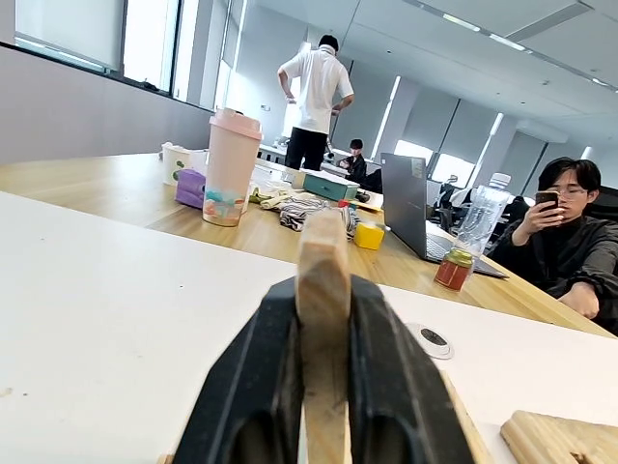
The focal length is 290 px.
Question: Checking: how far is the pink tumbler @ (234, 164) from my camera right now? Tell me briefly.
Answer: Maybe 470 mm.

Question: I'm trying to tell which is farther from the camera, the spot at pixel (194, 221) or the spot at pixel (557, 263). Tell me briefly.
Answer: The spot at pixel (557, 263) is more distant.

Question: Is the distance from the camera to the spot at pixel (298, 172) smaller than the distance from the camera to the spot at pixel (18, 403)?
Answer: No

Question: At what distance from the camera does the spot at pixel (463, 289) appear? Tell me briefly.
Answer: Approximately 536 mm.

